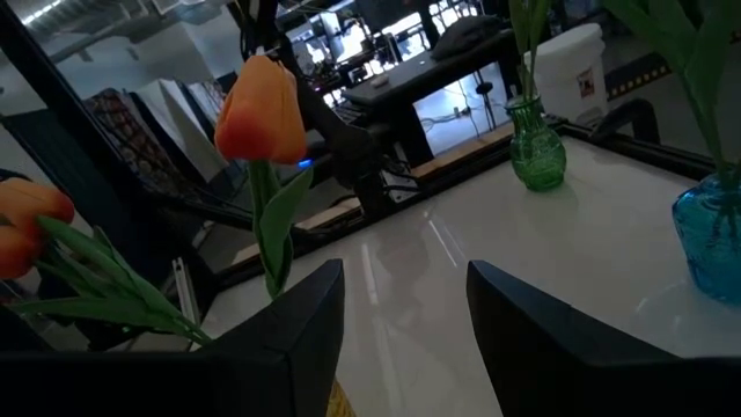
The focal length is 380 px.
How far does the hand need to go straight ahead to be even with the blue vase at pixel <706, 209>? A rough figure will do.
Approximately 167mm
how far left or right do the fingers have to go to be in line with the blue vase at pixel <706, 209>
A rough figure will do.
240mm to the right
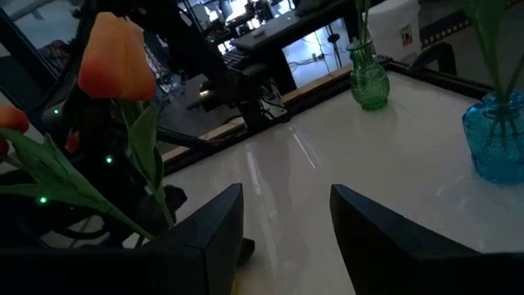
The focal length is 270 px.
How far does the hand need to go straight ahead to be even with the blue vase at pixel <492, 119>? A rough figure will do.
Approximately 174mm
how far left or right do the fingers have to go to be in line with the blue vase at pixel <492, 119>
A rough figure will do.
228mm to the right
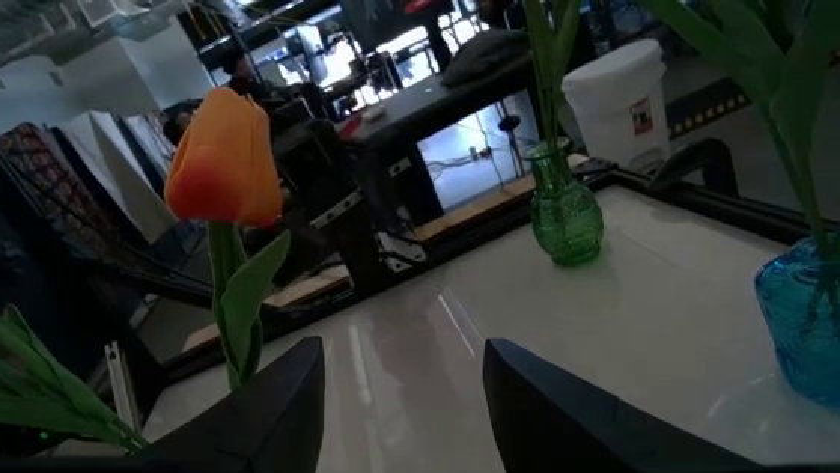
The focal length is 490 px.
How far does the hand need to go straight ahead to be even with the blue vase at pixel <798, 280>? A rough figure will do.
Approximately 166mm
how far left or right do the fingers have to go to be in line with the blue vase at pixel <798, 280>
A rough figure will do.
242mm to the right
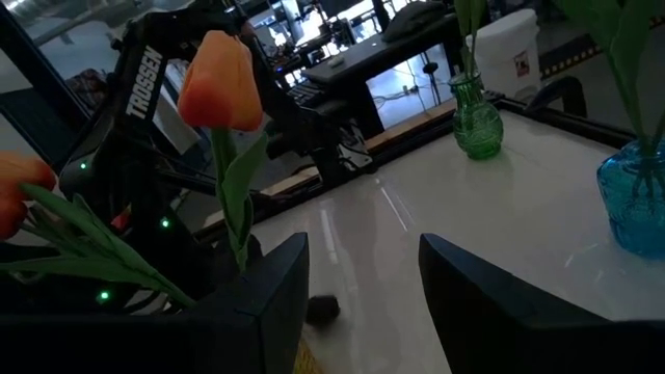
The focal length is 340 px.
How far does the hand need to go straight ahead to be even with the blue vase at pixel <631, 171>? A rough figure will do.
Approximately 171mm
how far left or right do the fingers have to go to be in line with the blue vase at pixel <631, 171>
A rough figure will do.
236mm to the right
